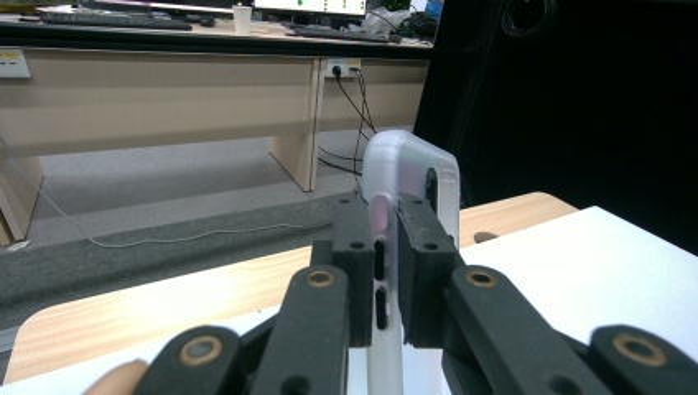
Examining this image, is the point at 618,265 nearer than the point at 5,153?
Yes

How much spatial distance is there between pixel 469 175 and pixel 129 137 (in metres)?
1.36

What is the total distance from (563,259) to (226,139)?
1371 millimetres

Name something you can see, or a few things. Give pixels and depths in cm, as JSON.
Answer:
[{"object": "desks", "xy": [167, 91], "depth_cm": 132.3}]

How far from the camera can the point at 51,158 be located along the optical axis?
1.86 meters

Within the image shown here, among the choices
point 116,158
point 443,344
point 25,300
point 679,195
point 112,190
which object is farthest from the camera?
point 116,158

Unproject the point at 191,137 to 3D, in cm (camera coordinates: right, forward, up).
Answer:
(-64.1, 145.6, 24.8)

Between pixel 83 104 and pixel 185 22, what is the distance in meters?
0.49

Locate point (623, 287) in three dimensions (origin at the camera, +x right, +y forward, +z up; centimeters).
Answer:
(34.0, 43.8, -11.0)

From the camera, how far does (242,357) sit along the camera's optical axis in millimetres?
59

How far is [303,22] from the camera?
180.1cm

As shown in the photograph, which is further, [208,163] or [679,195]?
[208,163]

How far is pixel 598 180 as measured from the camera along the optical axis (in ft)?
3.63

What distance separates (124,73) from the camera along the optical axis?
122.7cm

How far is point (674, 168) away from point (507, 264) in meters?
0.85

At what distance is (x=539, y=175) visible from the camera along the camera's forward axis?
127.0 centimetres

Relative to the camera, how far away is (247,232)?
152.4cm

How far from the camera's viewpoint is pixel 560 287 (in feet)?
1.40
